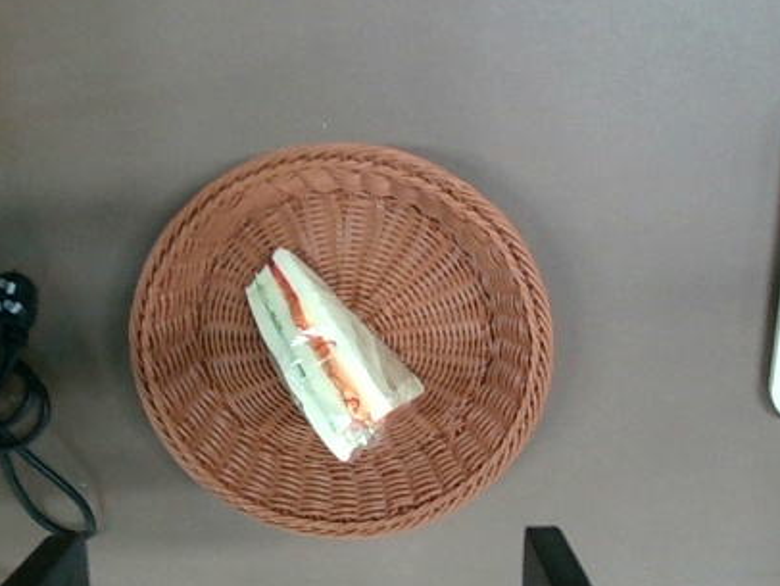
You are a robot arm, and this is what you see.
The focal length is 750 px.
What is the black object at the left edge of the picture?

It is a coiled black cable with a plug.

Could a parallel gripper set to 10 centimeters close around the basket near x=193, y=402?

No.

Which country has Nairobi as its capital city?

Nairobi is the capital city of Kenya.

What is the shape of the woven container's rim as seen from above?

Approximately circular.

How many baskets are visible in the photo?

There is one basket visible in the photo.

